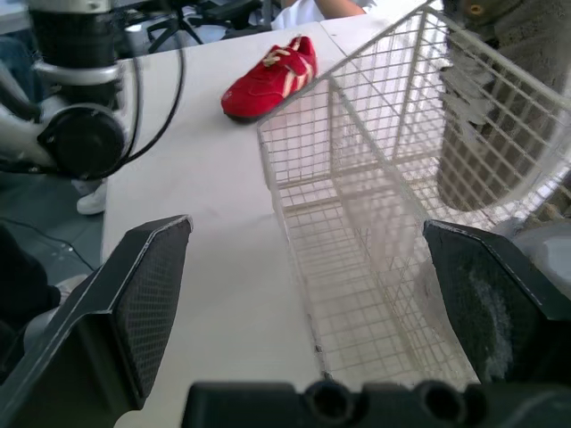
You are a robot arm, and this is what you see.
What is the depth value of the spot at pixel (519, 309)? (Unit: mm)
63 mm
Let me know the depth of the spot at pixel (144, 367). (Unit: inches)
2.7 in
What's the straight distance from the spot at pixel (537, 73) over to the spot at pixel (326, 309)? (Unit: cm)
21.9 cm
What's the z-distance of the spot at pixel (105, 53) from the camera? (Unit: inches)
10.9 in
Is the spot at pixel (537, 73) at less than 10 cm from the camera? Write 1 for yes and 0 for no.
0
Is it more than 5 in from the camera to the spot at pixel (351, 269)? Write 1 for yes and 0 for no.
1
